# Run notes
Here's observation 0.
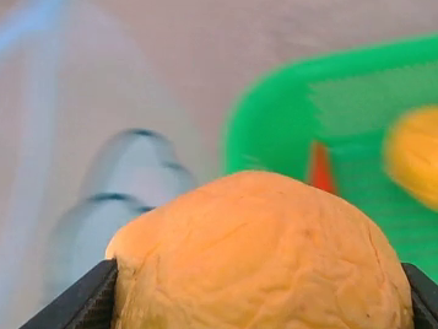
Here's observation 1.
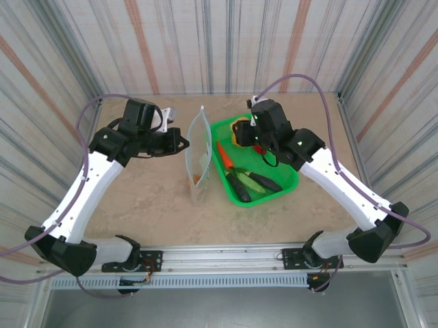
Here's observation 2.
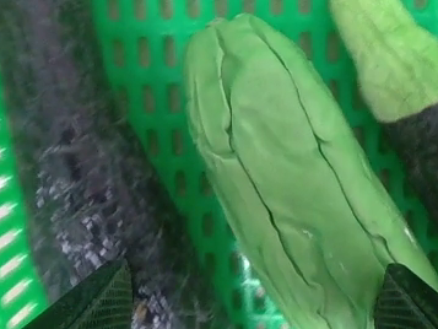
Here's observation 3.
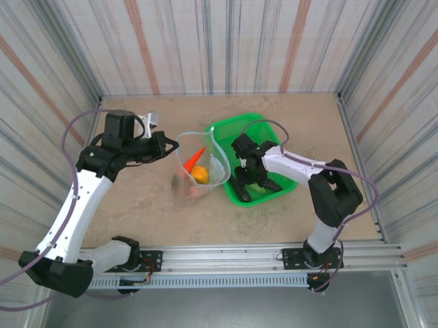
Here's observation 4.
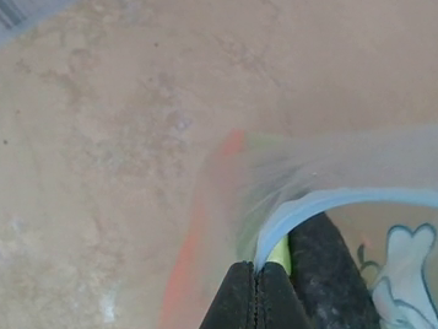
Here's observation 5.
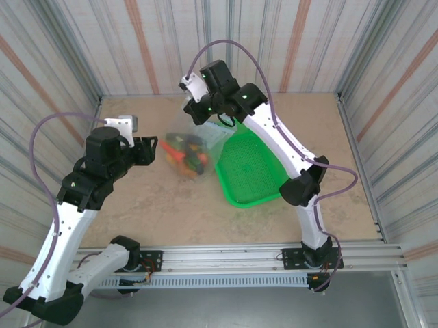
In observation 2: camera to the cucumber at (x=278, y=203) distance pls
10.3 cm.
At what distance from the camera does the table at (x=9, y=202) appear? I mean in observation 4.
48.2 cm.
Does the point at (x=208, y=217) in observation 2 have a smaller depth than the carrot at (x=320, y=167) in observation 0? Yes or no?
Yes.
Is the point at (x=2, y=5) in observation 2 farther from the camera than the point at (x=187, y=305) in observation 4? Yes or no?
No.
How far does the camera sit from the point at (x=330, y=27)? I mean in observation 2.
11.1 cm.
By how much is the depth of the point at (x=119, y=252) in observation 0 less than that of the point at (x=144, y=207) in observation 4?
36.1 cm.
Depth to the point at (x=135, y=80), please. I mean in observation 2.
12.3 cm.
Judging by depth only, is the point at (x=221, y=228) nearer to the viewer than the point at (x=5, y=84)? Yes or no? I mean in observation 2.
No.
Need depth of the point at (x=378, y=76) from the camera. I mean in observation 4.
46.0 cm.
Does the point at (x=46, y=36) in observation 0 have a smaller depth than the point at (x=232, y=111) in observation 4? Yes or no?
No.
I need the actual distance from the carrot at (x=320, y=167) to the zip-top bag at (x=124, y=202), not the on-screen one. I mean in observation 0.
19.9 cm.
